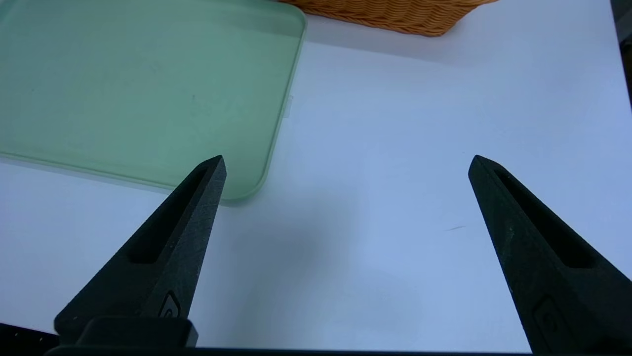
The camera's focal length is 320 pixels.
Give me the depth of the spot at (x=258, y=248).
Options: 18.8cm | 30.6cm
30.6cm
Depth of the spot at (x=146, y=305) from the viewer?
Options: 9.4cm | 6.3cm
6.3cm
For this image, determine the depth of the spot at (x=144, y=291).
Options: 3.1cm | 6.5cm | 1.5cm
6.5cm
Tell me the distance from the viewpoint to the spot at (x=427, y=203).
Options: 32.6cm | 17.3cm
32.6cm
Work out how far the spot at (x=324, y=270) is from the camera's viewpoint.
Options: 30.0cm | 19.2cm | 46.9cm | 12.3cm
30.0cm
